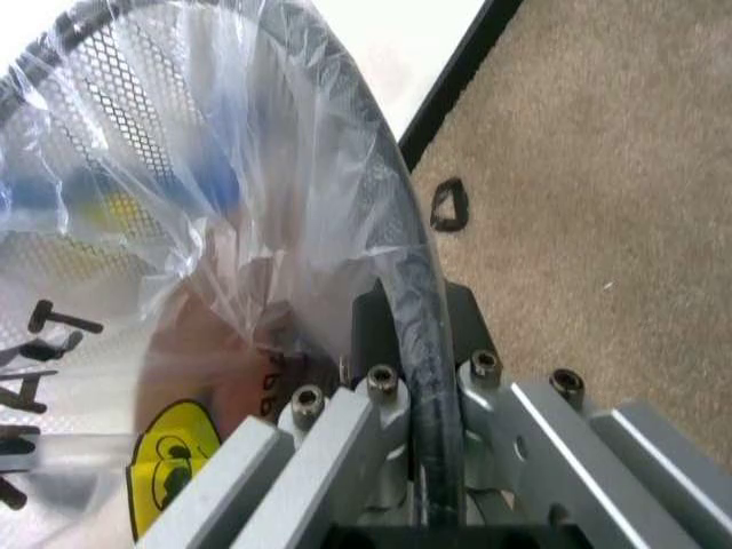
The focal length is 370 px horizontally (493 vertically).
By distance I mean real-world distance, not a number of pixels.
> Q: distance between the spot at (642, 309) and the spot at (539, 121)?
About 210mm.
> For this image, is the camera closer to the spot at (420, 40) or not, when compared with the spot at (548, 412)?
No.
> what is distance of the spot at (539, 121) to the camera
About 474mm.
> In this image, which is closer: the spot at (61, 379) or the spot at (642, 309)?
The spot at (61, 379).
> Kindly provide the distance between the spot at (445, 459) and the spot at (420, 40).
About 480mm.
